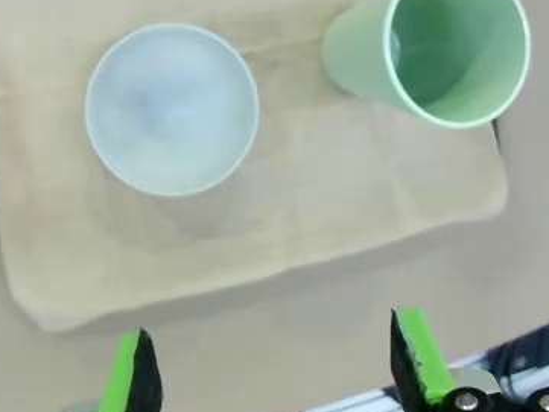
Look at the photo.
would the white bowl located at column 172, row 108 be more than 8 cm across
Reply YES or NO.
YES
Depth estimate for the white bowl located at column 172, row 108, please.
~39.8 cm
